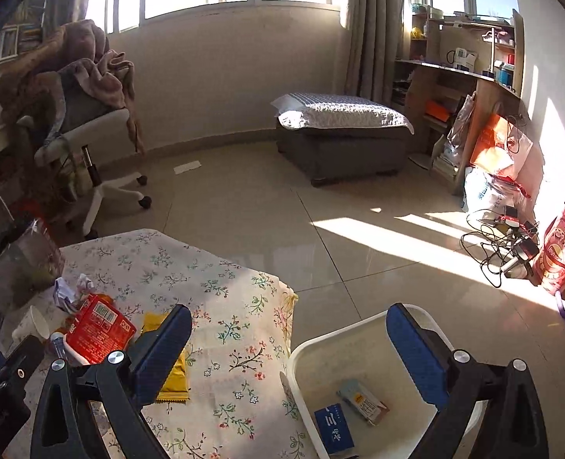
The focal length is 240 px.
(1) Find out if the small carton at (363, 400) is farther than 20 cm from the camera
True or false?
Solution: true
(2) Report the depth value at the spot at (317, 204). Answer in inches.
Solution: Estimated at 39.6 in.
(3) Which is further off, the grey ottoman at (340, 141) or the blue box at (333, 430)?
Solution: My answer is the grey ottoman.
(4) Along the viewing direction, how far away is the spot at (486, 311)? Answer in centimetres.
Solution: The depth is 53.0 cm.
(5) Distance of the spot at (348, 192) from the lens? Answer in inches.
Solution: Approximately 42.4 in.
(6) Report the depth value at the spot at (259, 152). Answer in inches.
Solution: The depth is 58.9 in.
